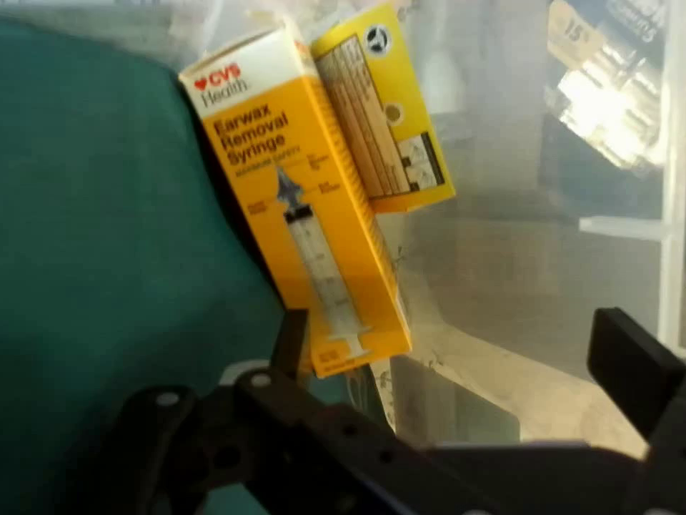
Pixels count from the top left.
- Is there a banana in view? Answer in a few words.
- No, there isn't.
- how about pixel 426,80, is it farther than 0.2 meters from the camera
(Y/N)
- Y
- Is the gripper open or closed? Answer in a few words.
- It is open.
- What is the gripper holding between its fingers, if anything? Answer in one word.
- Nothing
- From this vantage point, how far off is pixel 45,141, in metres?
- Approximately 0.13 meters
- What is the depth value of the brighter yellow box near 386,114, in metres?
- Approximately 0.21 meters
